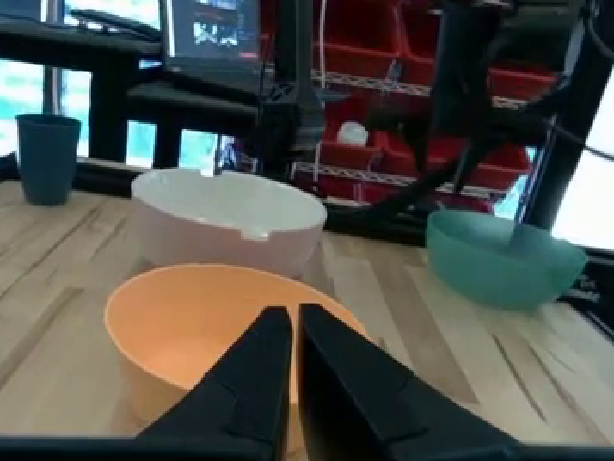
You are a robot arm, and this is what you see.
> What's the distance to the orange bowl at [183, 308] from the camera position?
16.6 inches.
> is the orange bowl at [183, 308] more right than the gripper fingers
No.
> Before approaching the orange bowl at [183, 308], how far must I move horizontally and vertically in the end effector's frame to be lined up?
Left: 1.9 inches and down: 5.4 inches.
